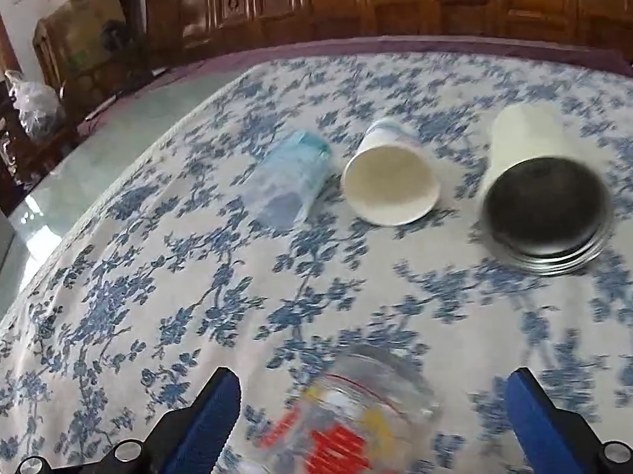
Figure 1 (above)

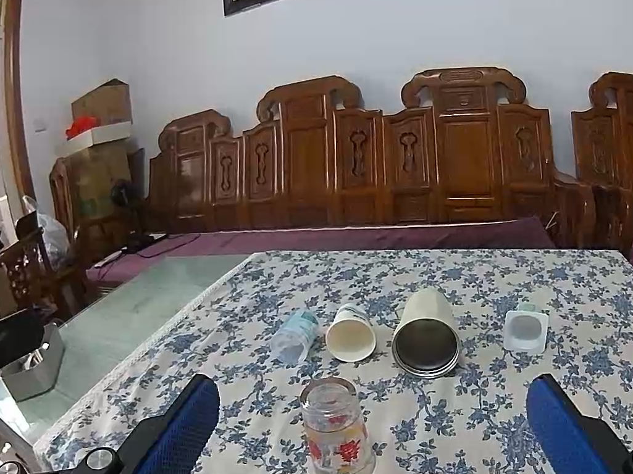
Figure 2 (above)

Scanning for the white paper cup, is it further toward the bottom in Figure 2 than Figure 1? yes
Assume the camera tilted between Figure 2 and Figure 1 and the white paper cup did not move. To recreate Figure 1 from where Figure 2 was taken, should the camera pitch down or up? down
